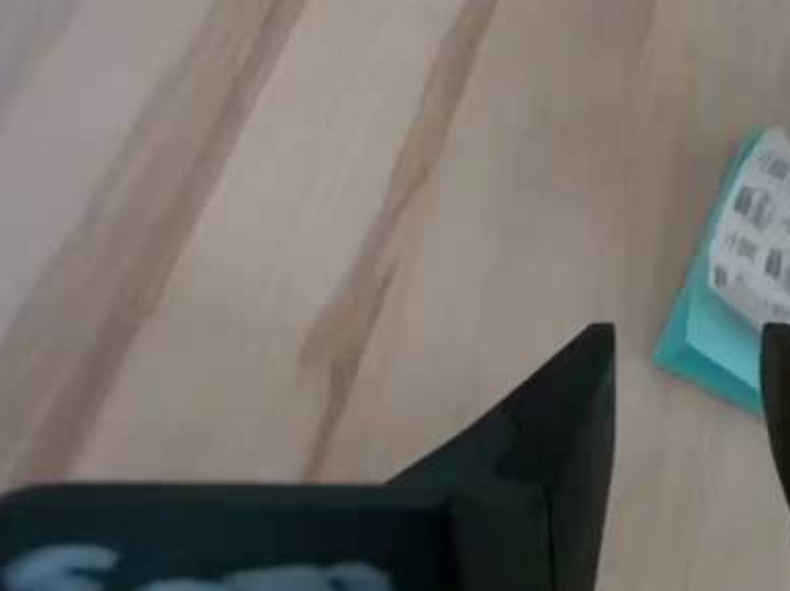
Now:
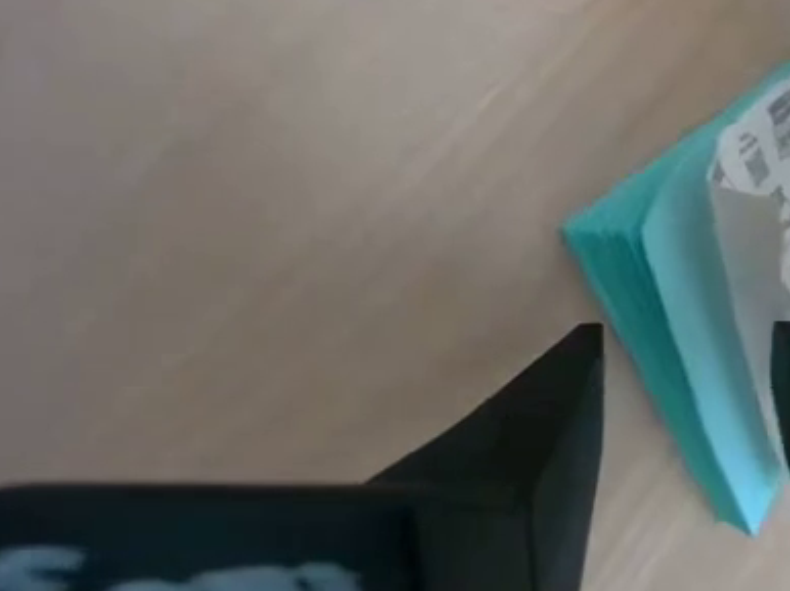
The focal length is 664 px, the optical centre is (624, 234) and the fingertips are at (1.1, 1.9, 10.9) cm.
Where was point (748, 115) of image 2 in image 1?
[721, 224]
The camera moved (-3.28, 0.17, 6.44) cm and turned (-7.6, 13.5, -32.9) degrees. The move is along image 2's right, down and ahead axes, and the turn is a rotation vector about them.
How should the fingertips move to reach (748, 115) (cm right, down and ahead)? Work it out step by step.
Same point in image 1: (721, 224)
Lens distortion: small
With the camera's turn undone = (721, 224) rotated by (7.6, -13.5, 32.9) degrees = (587, 151)
Disparity in x = 587 − 748 = -161 px
Pixels from centre = 587 − 624 = -37 px
Depth = (focal length × move right − pixels from centre × move ahead) / disparity = (664 × (-3.28) − (-37) × 6.44) / (-161) = (-2177.92 − (-238.28)) / (-161) = -1939.64 / (-161) = 12.0 cm
Right of the camera = (x − centre x) × depth / focal length = (748 − 624) × 12.0 / 664 = 2.2 cm
Down from the camera = (y − centre y) × depth / focal length = (115 − 234) × 12.0 / 664 = -2.2 cm
From the fingertips = (right, down, depth) − fingertips = (2.2, -2.2, 12.0) − (1.1, 1.9, 10.9) = (1.1, -4.1, 1.1) cm
Would closing now pinch that exact spot? no
